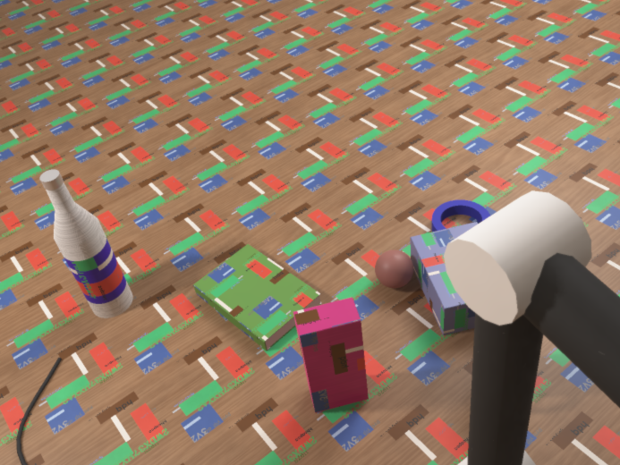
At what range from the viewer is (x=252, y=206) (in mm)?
1341

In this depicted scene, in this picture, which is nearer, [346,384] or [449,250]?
[449,250]

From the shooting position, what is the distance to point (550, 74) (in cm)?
156.4

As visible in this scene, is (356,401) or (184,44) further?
(184,44)

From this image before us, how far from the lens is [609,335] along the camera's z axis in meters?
0.458

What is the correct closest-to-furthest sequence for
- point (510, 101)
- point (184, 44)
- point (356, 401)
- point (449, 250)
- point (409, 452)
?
point (449, 250)
point (409, 452)
point (356, 401)
point (510, 101)
point (184, 44)

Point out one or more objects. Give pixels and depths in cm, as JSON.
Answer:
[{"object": "book", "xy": [256, 295], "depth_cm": 112.9}, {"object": "bottle", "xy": [87, 251], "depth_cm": 105.3}, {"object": "box", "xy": [333, 353], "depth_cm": 89.1}, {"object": "ball", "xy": [394, 268], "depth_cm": 109.4}]

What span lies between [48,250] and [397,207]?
2.336 feet

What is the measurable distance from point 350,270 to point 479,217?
0.878 ft

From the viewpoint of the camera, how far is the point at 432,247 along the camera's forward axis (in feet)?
3.624

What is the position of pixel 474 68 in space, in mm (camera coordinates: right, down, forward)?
(413, -412, 1624)

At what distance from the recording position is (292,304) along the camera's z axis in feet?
3.626

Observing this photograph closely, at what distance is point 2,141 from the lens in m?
1.632

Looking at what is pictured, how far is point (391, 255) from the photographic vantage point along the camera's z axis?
1106 millimetres

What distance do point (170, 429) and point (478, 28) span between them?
1.341 metres

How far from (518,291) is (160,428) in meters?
0.688

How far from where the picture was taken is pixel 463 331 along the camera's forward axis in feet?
3.471

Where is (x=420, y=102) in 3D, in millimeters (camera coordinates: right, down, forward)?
(264, -310, 1543)
